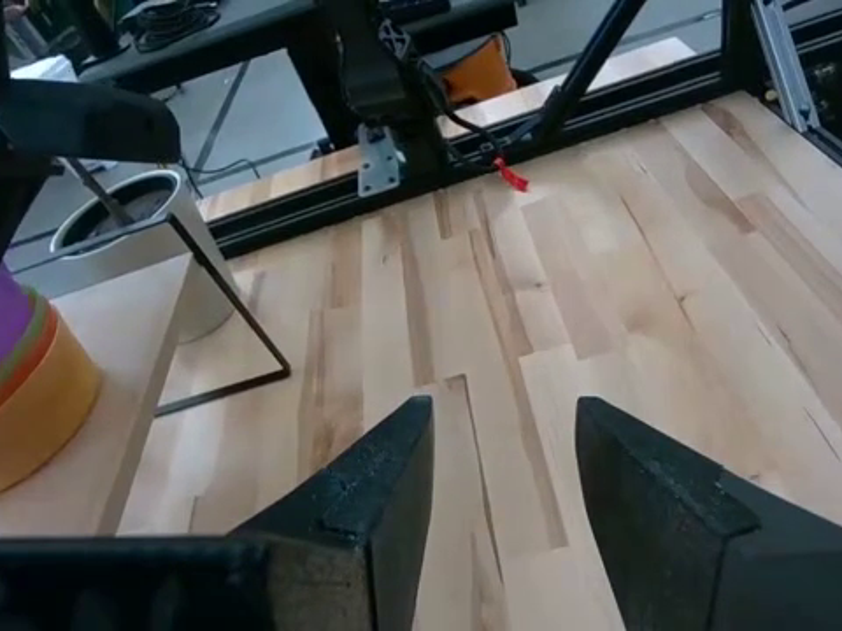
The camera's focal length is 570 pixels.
<question>How far away from the fingertips is the yellow bowl seen at (x=14, y=440)? Use a full sentence.</question>
<answer>Right now, the yellow bowl seen at (x=14, y=440) is 11.4 in from the gripper tips.</answer>
